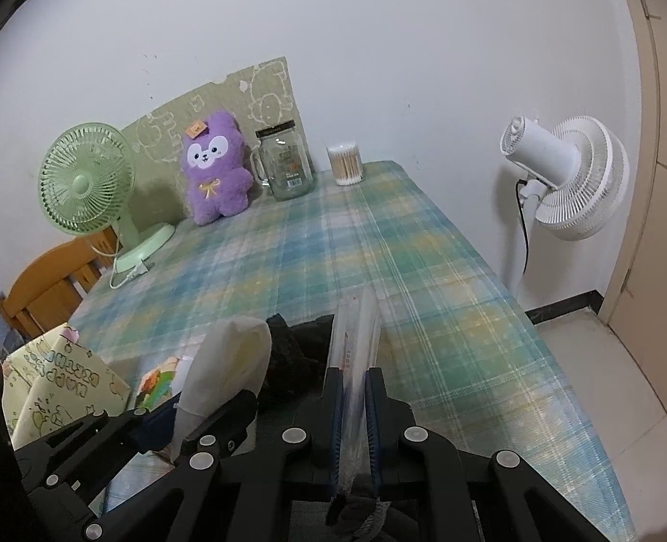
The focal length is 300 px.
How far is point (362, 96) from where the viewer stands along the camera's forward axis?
21.04 inches

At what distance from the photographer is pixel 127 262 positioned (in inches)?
20.27

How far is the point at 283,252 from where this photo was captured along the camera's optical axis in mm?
364

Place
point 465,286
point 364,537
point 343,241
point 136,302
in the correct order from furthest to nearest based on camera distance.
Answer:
point 136,302, point 343,241, point 465,286, point 364,537

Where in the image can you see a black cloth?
[292, 356]

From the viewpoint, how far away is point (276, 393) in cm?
17.7

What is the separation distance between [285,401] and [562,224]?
570 mm

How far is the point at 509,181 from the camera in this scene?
2.102ft

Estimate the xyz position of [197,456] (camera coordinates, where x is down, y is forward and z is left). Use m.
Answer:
(0.047, 0.060, 0.037)

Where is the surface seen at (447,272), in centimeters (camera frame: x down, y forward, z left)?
(0.0, 25.9, -10.4)

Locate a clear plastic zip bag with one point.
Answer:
[356,327]

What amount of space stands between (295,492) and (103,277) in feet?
2.342

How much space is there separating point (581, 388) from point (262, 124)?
48.51 inches

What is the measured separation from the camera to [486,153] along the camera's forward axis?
60.3 centimetres

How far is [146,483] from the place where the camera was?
0.146 m

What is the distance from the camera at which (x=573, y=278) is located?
2.772 feet

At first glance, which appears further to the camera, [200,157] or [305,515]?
[200,157]

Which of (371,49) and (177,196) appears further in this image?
(177,196)

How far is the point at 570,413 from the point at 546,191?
1.744 feet
